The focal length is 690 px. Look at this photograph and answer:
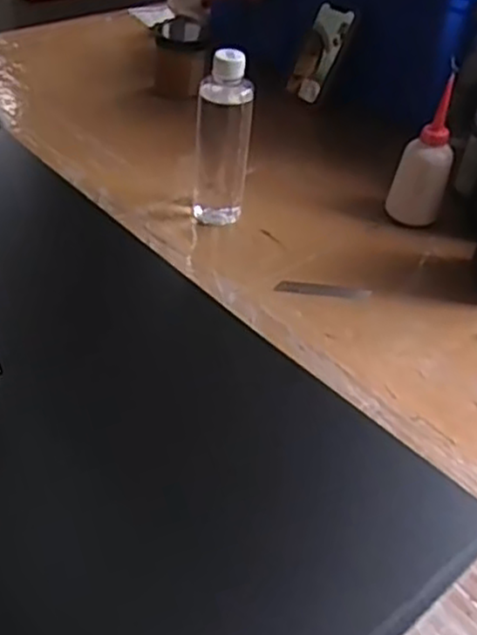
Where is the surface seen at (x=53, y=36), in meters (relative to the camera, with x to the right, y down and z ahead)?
(-0.361, -0.550, 1.326)

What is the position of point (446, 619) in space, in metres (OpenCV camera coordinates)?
(0.137, 0.201, 0.470)

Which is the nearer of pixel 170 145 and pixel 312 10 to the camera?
pixel 170 145

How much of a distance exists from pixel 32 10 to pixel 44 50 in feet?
0.291

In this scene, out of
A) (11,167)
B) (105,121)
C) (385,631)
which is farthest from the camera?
(105,121)

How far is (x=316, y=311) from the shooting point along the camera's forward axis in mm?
719

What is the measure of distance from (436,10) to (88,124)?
522 millimetres

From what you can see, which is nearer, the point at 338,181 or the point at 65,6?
the point at 338,181

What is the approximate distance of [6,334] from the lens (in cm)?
98.4

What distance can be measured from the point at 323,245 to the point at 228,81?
8.50 inches

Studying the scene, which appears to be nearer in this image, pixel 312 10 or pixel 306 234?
pixel 306 234

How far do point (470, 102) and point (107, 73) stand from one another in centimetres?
66.0

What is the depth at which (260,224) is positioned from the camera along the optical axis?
840 mm

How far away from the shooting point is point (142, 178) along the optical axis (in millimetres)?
894

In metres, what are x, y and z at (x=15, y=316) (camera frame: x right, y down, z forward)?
(-0.325, -0.001, 0.983)

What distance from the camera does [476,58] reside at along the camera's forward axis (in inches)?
41.32

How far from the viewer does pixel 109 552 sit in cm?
97.9

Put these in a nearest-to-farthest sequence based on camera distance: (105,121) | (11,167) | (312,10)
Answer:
1. (11,167)
2. (105,121)
3. (312,10)

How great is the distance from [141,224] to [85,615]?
557 millimetres

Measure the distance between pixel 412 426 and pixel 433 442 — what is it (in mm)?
22

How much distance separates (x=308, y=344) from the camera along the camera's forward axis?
0.670 metres

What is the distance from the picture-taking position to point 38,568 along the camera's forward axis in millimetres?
972

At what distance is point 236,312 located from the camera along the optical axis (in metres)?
0.687
